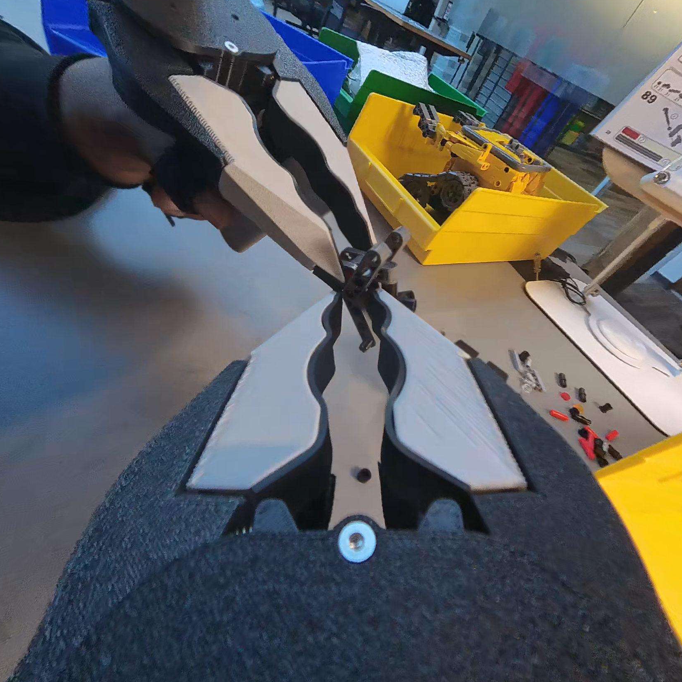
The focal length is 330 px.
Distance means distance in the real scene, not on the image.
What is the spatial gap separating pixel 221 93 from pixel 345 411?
18.0 centimetres

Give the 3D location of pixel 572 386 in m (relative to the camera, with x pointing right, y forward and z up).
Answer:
(0.229, 0.317, -0.044)

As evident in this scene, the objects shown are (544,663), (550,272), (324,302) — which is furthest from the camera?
(550,272)

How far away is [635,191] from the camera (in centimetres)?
31.2

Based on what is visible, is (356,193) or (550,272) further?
(550,272)

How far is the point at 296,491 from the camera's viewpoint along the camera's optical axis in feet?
0.235

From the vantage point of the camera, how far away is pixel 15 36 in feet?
0.677

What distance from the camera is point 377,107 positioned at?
1.332 feet

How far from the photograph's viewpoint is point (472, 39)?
438.1 centimetres

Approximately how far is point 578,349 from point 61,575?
447 millimetres

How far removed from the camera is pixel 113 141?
0.182 meters

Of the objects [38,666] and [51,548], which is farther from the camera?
[51,548]

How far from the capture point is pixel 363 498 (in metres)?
0.192

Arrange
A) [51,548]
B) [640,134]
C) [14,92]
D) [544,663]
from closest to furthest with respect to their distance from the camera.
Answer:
[544,663] < [51,548] < [14,92] < [640,134]

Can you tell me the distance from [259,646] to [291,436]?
35 mm

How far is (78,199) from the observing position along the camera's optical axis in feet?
0.867

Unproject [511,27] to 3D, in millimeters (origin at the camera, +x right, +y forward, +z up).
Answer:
(2156, 3879, 3952)

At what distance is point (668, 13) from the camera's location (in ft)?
8.695

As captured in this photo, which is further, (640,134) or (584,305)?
(584,305)

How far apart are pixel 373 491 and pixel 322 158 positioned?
179 mm

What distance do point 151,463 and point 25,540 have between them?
0.124 metres

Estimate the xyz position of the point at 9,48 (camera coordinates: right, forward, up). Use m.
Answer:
(-0.184, 0.191, 0.164)

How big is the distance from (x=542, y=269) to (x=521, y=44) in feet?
17.282
